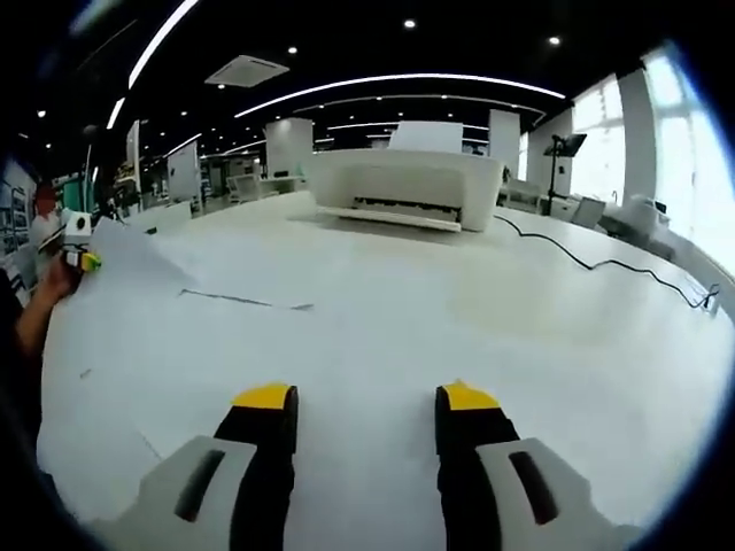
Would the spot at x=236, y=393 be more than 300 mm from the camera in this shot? No.
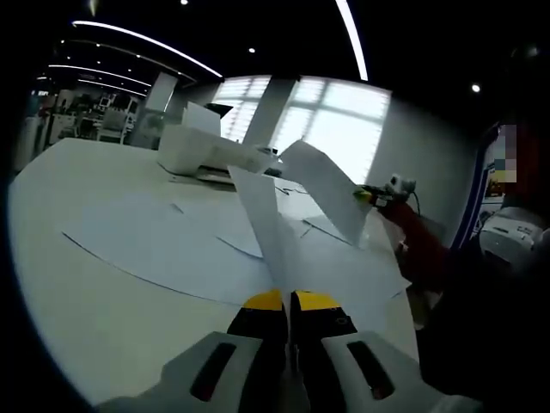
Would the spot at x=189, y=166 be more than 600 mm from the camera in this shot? No.
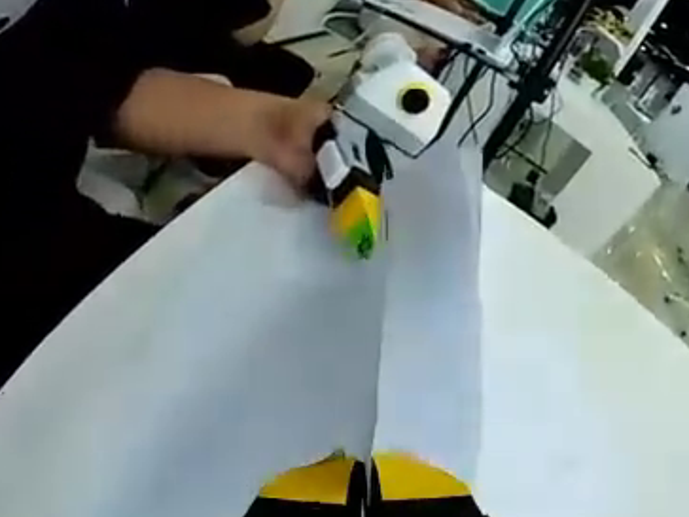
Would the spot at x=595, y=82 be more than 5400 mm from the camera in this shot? No.
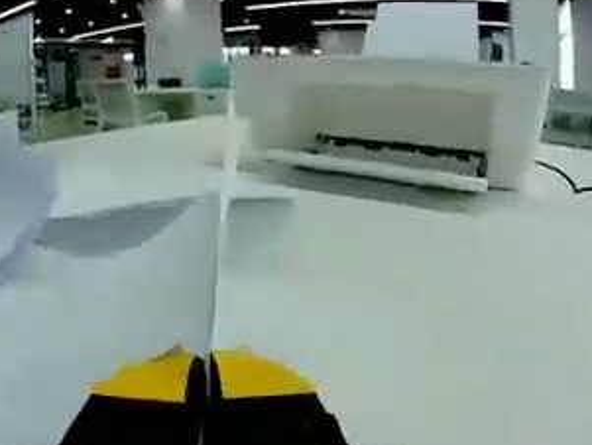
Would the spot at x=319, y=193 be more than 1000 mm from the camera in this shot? No.
